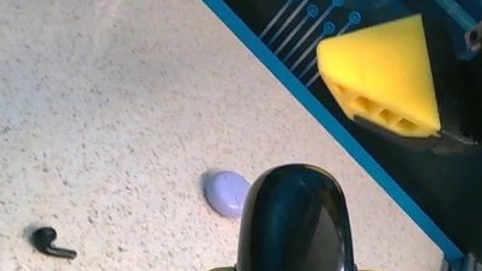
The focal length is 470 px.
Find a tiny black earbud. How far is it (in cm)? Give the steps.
Location: (42, 239)
Edges: (37, 230), (63, 258)
Span in pixels = sqrt((63 - 37)**2 + (258 - 230)**2) = 38 px
Real span ~ 2.6 cm
Depth = focal length * real span / span in pixels = 470 * 2.6 / 38 = 32.2 cm
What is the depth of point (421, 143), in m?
0.22
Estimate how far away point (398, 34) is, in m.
0.21
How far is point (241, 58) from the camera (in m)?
0.67
